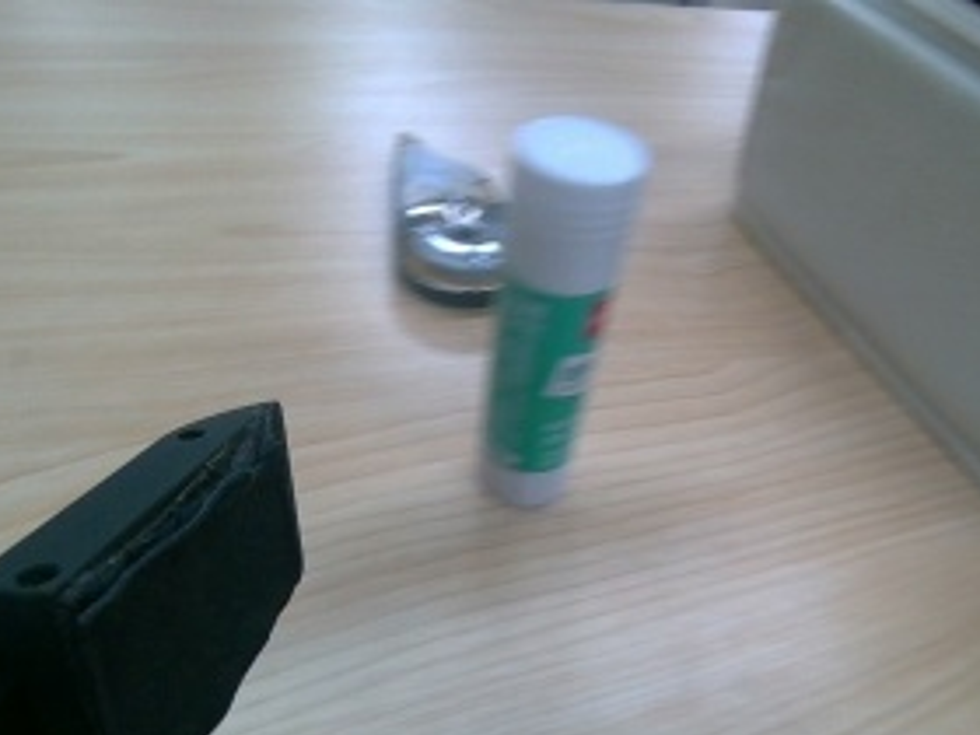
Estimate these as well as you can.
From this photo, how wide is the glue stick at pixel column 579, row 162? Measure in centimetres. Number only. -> 2.3
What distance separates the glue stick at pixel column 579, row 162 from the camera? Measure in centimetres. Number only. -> 14.0
